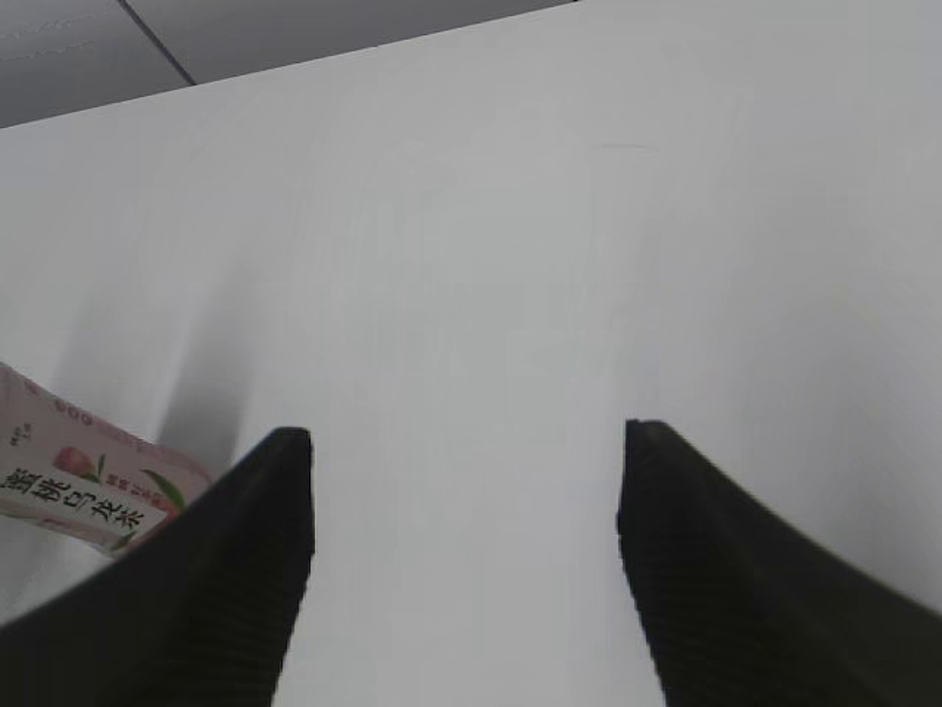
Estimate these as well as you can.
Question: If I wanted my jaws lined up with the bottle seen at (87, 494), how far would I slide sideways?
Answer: Left: 16.9 centimeters.

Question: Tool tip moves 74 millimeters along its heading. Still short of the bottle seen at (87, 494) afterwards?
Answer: Yes.

